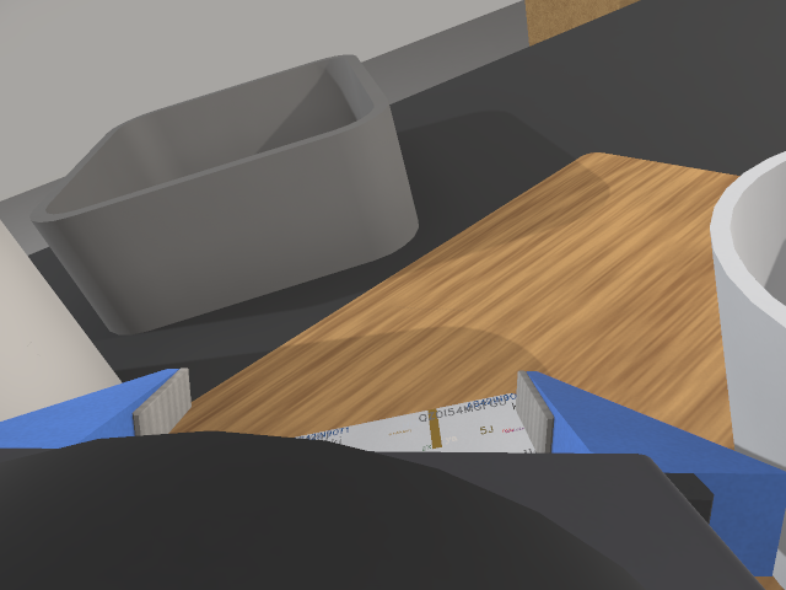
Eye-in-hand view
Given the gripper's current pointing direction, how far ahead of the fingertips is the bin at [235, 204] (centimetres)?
13 centimeters
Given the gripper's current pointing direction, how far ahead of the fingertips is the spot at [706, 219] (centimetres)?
11 centimeters
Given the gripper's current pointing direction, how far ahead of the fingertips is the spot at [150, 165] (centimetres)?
29 centimeters
